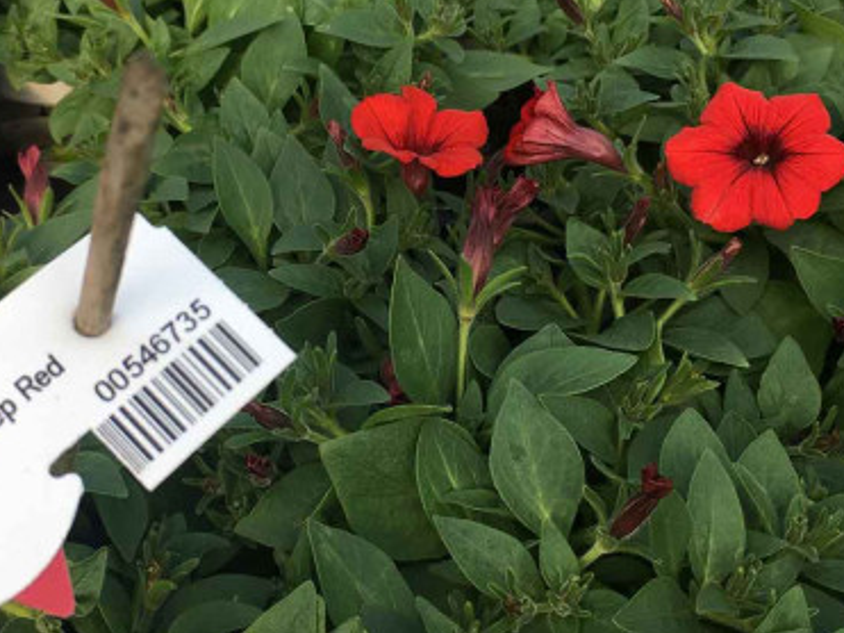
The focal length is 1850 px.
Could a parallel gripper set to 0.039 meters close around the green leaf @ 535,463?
yes

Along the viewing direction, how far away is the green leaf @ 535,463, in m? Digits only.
0.50

